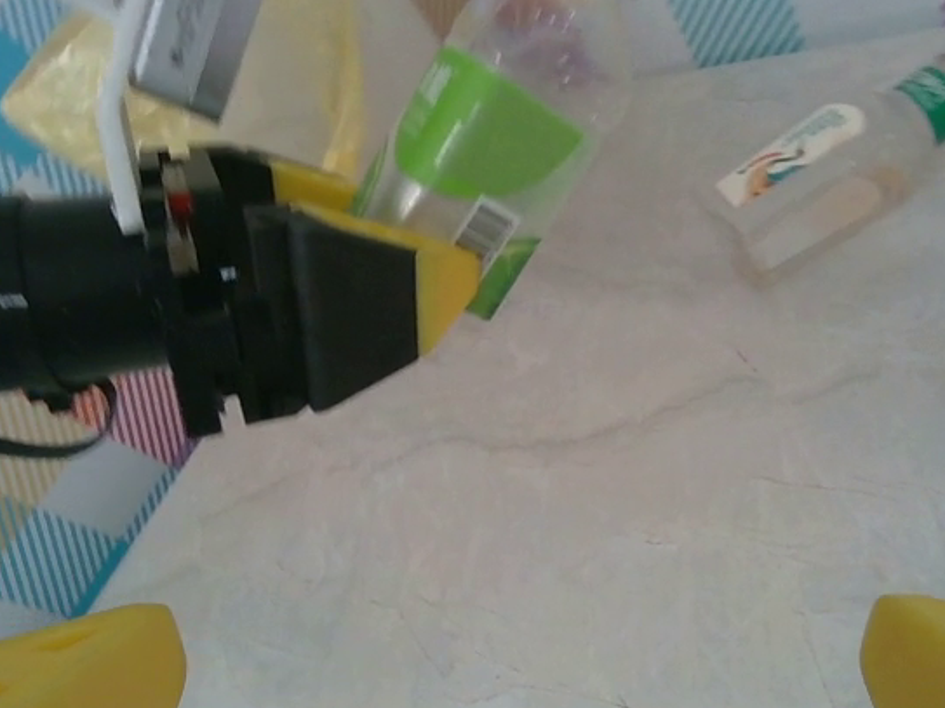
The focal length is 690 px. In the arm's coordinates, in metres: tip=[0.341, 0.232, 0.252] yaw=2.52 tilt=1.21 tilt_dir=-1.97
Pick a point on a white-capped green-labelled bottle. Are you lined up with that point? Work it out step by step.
White-capped green-labelled bottle: at (848, 162)
Spot straight below the gripper: below the image
Offset right in the image ≈ 0.092 m
Offset up in the image ≈ 0.273 m
Image right, in the arm's axes = (cos(yaw), sin(yaw)) = (cos(2.52), sin(2.52)) = (-0.813, 0.582)
Image up, in the arm's axes = (-sin(yaw), cos(yaw)) = (-0.582, -0.813)
Move = offset right × image right + offset up × image up = 0.092 × (-0.813, 0.582) + 0.273 × (-0.582, -0.813) = (-0.234, -0.168) m
Target = tip + move = (0.341, 0.232) + (-0.234, -0.168) = (0.107, 0.064) m
Distance to move = √((-0.234)² + (-0.168)²) = 0.288 m
Lined up (within 0.02 m)? 0.288 ≥ 0.02, so no
